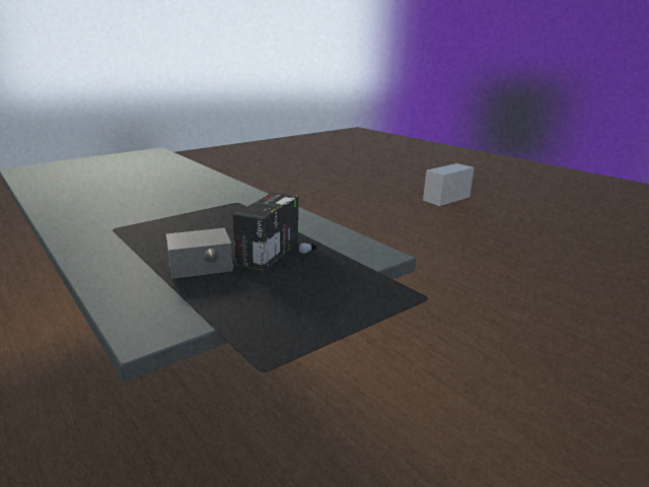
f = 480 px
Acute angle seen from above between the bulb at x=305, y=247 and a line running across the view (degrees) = 25
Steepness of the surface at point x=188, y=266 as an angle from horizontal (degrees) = 90
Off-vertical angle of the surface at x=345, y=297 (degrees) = 90
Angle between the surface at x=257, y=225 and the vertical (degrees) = 0
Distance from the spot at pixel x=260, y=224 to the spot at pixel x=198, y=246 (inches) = 4.3
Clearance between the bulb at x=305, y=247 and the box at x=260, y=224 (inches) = 0.8
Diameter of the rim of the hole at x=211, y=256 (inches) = 1.1
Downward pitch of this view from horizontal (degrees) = 23
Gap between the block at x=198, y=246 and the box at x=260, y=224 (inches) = 0.3
